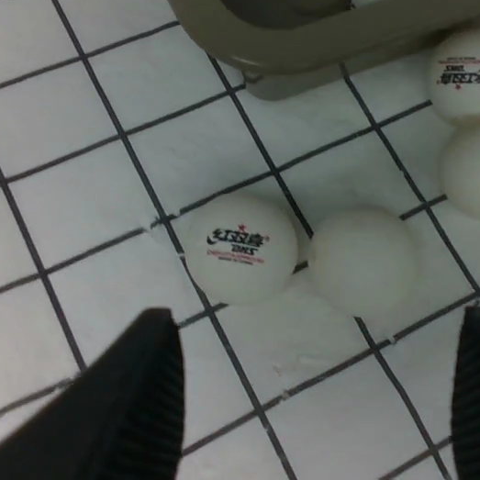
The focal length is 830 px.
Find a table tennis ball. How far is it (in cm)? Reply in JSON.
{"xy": [241, 238], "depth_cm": 27.2}
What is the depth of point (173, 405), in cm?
10.7
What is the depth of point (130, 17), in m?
0.35
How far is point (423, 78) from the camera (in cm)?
35.4
